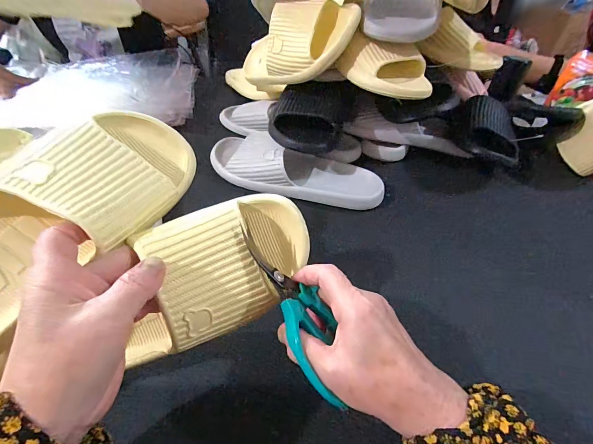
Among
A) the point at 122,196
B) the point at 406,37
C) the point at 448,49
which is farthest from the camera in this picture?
the point at 448,49

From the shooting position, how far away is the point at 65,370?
15.7cm

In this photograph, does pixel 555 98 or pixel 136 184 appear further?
pixel 555 98

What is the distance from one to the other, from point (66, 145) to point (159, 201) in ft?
0.245

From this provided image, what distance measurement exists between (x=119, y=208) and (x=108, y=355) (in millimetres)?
101

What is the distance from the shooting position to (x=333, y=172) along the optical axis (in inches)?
19.93

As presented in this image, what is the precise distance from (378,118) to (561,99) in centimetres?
48.8

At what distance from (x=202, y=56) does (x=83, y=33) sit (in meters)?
0.314

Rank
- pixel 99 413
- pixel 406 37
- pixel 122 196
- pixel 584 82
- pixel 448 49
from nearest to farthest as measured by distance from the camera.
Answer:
1. pixel 99 413
2. pixel 122 196
3. pixel 406 37
4. pixel 448 49
5. pixel 584 82

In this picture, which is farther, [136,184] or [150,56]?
[150,56]

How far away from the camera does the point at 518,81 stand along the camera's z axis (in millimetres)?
781

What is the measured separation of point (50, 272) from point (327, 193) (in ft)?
1.154

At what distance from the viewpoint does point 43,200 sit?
205 millimetres

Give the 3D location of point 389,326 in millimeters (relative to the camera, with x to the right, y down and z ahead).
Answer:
(65, 72, 221)

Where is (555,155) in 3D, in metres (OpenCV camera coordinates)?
(0.475, -0.122, 0.585)

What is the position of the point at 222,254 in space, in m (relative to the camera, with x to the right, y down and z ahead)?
(-0.057, 0.025, 0.245)

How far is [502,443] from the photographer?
7.21 inches

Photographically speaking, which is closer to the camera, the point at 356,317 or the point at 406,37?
the point at 356,317

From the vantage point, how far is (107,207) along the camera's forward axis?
0.723 ft

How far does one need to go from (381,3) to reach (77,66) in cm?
68.9

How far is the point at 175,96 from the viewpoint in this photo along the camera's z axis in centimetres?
65.4

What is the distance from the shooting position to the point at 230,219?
252 mm

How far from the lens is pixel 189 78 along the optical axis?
28.65 inches
